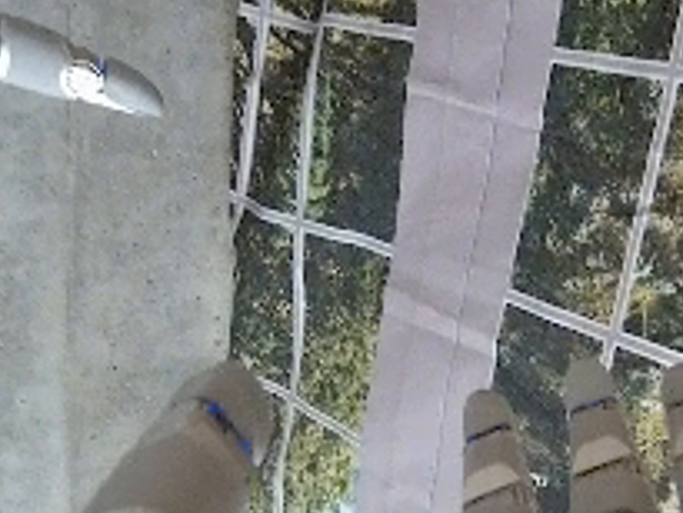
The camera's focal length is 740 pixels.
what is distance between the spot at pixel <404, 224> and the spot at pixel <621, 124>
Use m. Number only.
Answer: 0.248
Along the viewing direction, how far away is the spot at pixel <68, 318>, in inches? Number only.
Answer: 36.2
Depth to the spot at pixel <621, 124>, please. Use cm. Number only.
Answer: 58.1
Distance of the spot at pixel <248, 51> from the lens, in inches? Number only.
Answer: 36.1
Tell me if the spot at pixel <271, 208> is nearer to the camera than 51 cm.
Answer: Nope.
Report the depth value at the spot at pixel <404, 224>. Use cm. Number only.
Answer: 75.7
